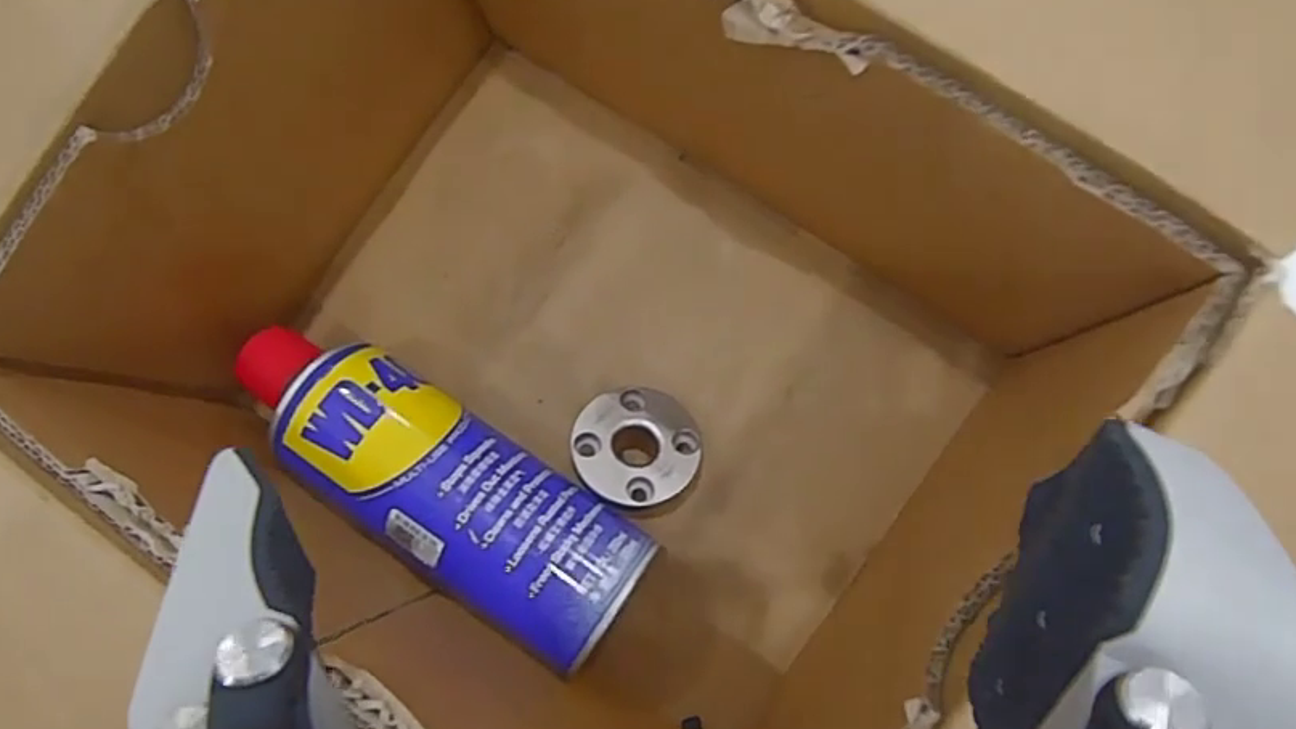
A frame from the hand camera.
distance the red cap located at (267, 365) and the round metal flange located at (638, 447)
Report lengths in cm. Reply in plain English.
The round metal flange located at (638, 447) lies at a distance from the red cap located at (267, 365) of about 15.8 cm.

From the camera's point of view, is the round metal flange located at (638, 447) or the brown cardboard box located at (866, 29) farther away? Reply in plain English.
When the brown cardboard box located at (866, 29) and the round metal flange located at (638, 447) are compared by camera distance, the farther is the round metal flange.

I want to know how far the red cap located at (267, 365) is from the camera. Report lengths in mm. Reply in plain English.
Measured from the camera, the red cap located at (267, 365) is 315 mm away.

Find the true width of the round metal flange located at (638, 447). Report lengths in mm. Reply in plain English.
Side to side, the width of the round metal flange located at (638, 447) is about 56 mm.

